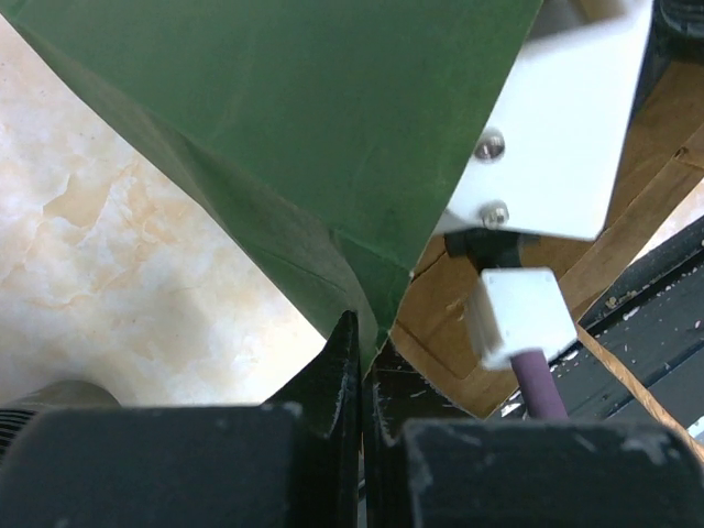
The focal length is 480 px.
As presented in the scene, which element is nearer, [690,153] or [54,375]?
[690,153]

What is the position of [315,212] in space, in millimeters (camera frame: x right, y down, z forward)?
(-7, -9, 87)

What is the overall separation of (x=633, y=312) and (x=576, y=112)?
36.9cm

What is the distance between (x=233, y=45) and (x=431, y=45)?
0.128ft

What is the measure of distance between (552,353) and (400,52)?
0.070 metres

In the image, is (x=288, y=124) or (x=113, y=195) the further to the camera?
(x=113, y=195)

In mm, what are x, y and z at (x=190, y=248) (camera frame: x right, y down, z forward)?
(-107, -11, 317)

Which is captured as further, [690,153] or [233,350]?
[233,350]

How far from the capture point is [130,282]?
12.24 inches

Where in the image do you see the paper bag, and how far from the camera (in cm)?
[273,132], 9.0 cm

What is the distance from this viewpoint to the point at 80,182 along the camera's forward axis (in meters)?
0.302

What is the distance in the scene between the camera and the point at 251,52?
0.091m

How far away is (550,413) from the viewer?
96 mm

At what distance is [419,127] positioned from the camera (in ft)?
0.261

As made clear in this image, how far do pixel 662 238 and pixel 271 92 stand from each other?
0.403 metres

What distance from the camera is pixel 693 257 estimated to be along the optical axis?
0.398m

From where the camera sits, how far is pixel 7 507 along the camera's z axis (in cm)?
3.0

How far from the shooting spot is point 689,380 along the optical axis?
0.391 meters
